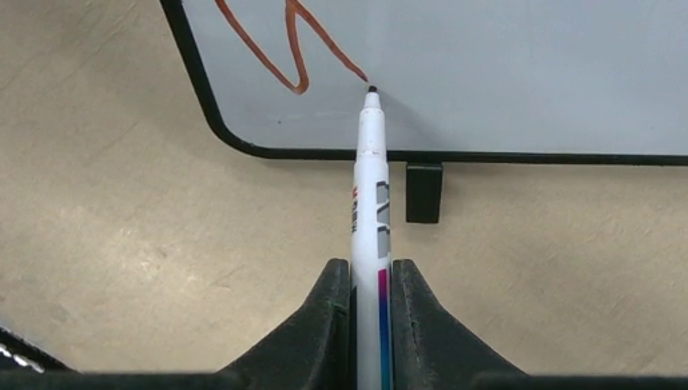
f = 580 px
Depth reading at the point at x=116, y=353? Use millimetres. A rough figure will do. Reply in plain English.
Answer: From where the picture was taken, the point at x=116, y=353 is about 249 mm away.
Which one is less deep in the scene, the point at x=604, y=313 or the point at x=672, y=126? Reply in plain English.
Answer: When the point at x=604, y=313 and the point at x=672, y=126 are compared by distance to the camera, the closer is the point at x=672, y=126.
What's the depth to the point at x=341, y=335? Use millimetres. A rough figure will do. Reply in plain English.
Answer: The camera is separated from the point at x=341, y=335 by 99 mm.
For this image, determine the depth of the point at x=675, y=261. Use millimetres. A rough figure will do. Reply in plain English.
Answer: The distance from the camera to the point at x=675, y=261 is 236 mm.
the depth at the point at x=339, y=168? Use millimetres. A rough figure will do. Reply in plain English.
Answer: The z-distance from the camera to the point at x=339, y=168 is 242 mm.
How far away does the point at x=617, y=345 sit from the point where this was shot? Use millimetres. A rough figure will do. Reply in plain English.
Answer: The point at x=617, y=345 has a depth from the camera of 239 mm.
